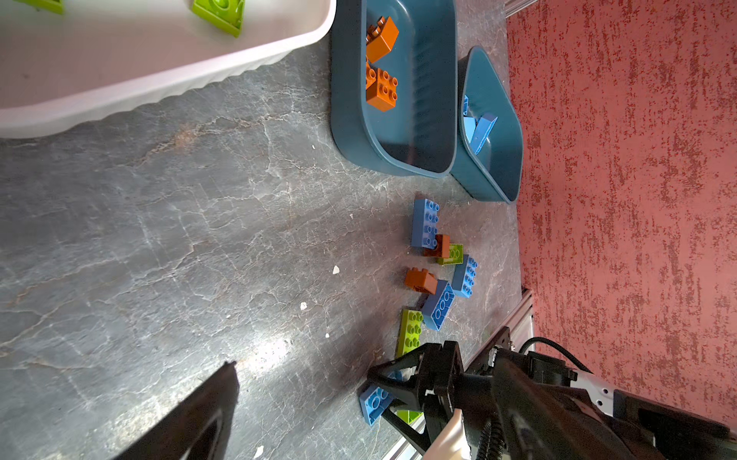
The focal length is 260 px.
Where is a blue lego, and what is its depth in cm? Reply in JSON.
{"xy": [436, 307], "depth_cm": 37.0}
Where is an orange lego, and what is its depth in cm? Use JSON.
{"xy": [420, 280], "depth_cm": 34.5}
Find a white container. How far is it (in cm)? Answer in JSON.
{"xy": [90, 63], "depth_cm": 15.3}
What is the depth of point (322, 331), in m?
0.266
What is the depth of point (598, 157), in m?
0.614
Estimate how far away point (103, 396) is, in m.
0.157
